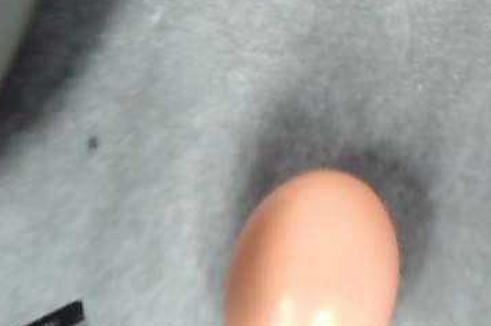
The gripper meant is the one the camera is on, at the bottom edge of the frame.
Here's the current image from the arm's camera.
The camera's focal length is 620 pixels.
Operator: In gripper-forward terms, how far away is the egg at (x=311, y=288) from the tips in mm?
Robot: Around 15 millimeters to go.
